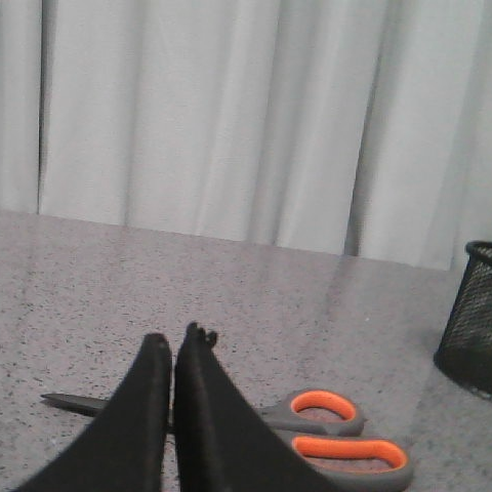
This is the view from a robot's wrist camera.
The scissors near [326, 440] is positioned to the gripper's right.
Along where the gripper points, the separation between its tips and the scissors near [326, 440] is 12 centimeters.
